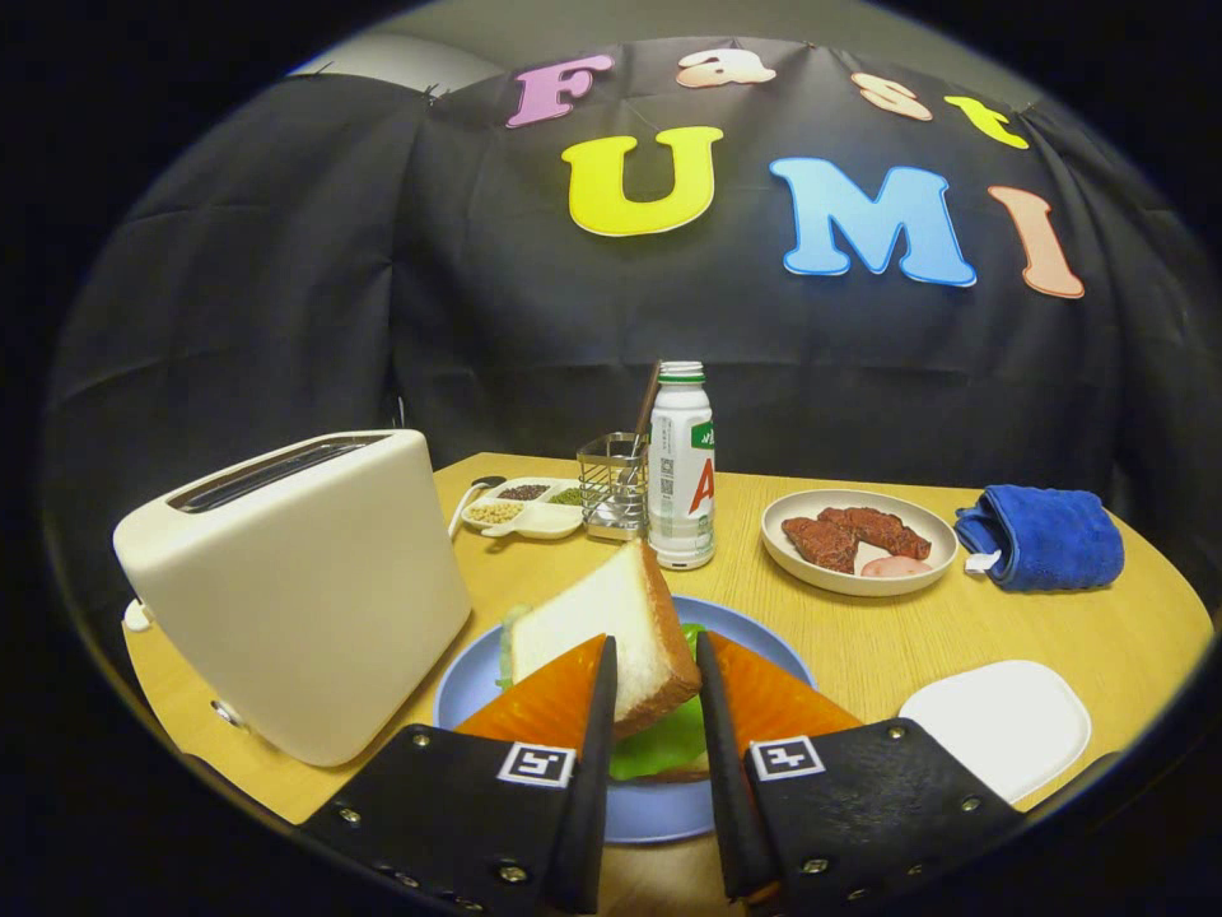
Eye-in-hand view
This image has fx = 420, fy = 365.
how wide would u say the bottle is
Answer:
5.6 cm.
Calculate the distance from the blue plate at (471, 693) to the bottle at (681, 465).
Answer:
25.0 cm.
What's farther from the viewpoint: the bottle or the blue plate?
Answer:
The bottle.
